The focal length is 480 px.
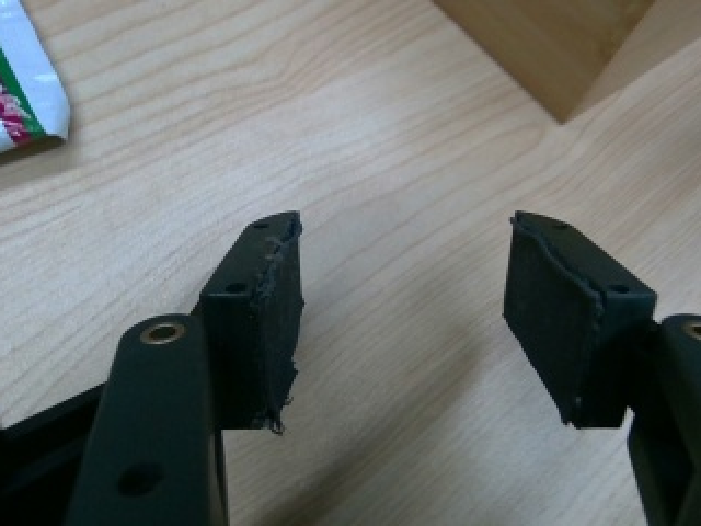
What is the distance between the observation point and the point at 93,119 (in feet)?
0.42

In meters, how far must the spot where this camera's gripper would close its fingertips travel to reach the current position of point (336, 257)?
0.02

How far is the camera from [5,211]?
0.381ft

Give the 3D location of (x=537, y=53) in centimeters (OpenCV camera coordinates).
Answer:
(5.5, -6.2, 13.7)

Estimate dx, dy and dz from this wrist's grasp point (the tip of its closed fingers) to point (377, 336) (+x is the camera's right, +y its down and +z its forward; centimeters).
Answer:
(-0.3, 2.2, 0.5)

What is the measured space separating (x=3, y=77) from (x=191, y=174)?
0.162 ft

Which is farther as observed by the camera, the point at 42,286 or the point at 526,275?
the point at 42,286

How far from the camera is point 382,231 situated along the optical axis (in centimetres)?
12.4

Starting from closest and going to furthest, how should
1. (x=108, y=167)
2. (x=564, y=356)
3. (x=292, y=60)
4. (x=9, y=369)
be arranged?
(x=564, y=356) < (x=9, y=369) < (x=108, y=167) < (x=292, y=60)

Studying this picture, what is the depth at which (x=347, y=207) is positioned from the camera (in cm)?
12.5

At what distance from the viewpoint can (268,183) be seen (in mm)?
126

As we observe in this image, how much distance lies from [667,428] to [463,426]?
0.05 m

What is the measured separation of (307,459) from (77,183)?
0.09 metres

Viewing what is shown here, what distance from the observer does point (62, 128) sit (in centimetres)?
11.9

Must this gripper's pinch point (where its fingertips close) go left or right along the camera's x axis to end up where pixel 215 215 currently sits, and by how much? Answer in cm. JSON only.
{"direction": "left", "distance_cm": 4.3}

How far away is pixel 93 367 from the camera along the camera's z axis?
10.4 centimetres

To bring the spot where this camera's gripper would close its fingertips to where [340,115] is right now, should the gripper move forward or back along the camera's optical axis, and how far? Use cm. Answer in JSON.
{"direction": "forward", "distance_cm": 3.0}

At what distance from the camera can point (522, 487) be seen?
0.10 meters

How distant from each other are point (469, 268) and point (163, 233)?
77 millimetres

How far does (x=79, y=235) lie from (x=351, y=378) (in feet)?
0.24

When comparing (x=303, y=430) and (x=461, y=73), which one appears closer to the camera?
(x=303, y=430)

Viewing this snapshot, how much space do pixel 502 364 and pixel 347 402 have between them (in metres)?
0.04

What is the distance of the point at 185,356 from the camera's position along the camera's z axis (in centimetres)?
6.2

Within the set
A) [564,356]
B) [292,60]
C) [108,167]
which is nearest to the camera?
[564,356]

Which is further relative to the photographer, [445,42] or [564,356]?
[445,42]

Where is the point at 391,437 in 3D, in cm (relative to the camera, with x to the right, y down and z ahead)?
(0.9, 3.8, 10.4)

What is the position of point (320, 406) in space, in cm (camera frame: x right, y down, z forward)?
(-0.6, 3.2, 10.5)
